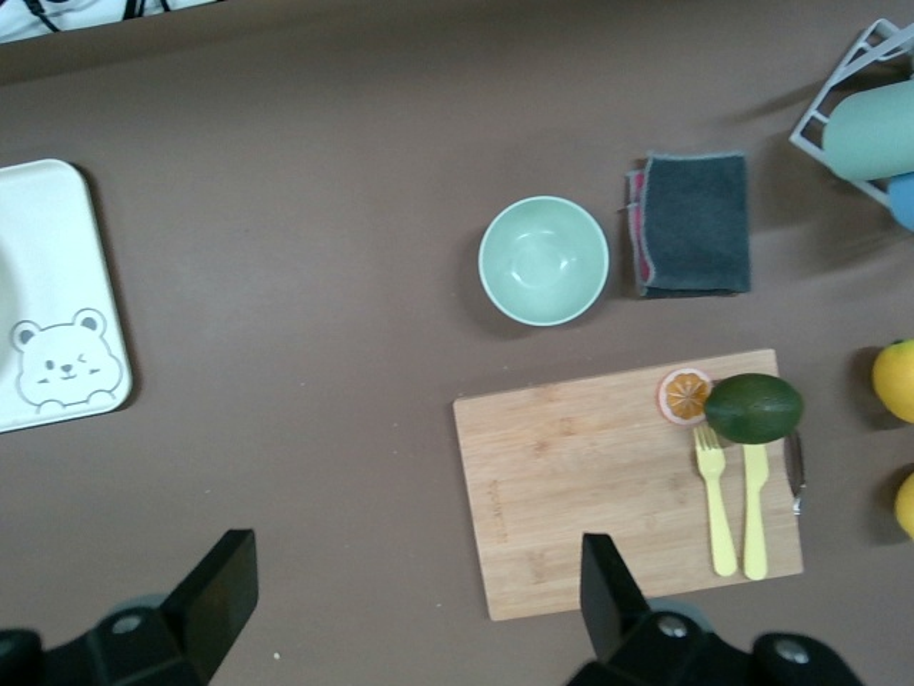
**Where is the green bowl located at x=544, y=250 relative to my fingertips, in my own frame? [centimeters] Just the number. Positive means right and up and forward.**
(9.9, 10.8, 40.4)

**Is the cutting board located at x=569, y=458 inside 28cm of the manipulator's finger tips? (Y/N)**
N

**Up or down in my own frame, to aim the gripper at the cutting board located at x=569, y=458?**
down

